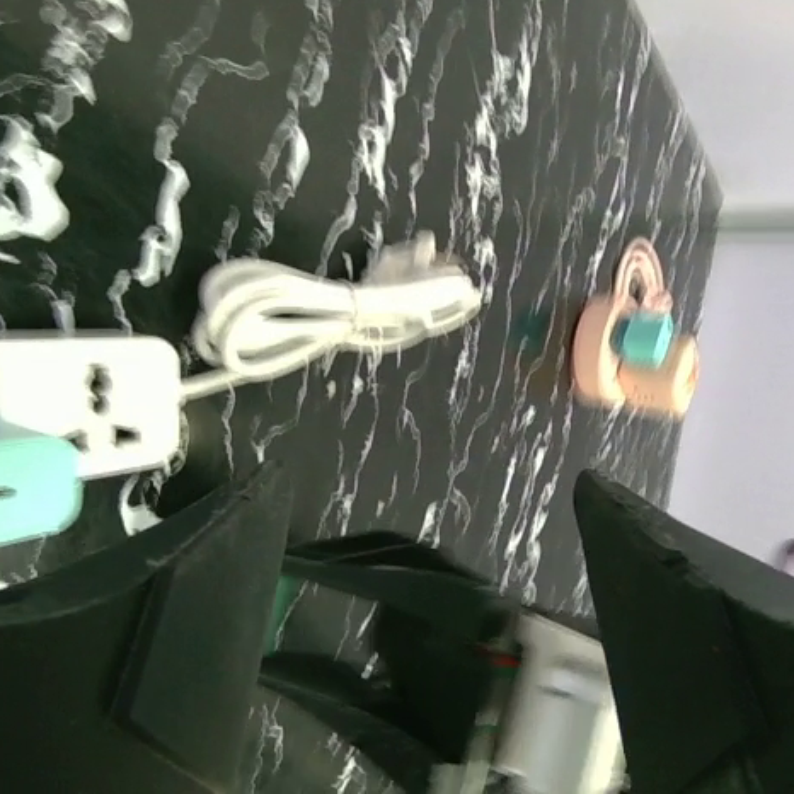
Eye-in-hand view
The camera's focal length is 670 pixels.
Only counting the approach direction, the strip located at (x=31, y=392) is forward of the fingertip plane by 2.1 inches.
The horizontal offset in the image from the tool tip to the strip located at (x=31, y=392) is 5.1 inches to the left.
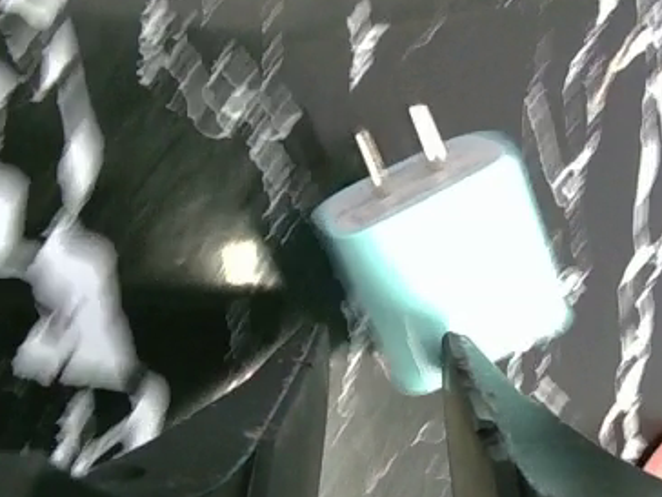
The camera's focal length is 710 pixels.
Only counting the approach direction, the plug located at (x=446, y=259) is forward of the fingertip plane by 0.5 inches.
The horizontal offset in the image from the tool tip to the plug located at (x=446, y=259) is 0.5 inches to the right.
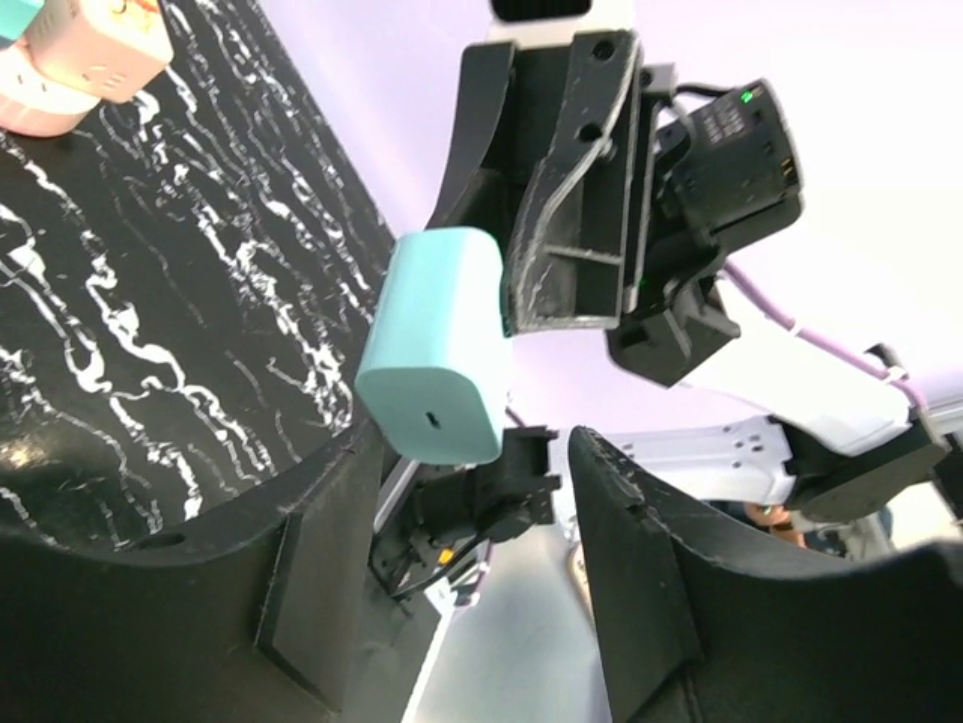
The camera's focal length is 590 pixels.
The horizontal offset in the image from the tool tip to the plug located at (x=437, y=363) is 0.3 inches to the left.
